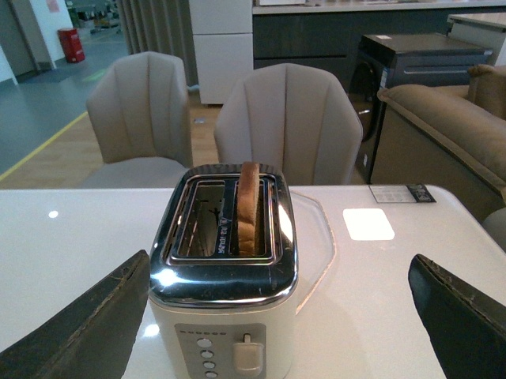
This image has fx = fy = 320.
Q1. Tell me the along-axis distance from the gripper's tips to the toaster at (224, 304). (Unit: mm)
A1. approximately 111 mm

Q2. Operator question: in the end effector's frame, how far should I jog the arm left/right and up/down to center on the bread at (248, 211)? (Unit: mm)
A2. left by 13 mm; down by 114 mm

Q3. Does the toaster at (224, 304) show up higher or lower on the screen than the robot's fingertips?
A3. lower

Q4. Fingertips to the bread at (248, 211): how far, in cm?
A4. approximately 23.4 cm

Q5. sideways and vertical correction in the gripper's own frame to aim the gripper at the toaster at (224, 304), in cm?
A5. left by 3.3 cm; down by 14.9 cm

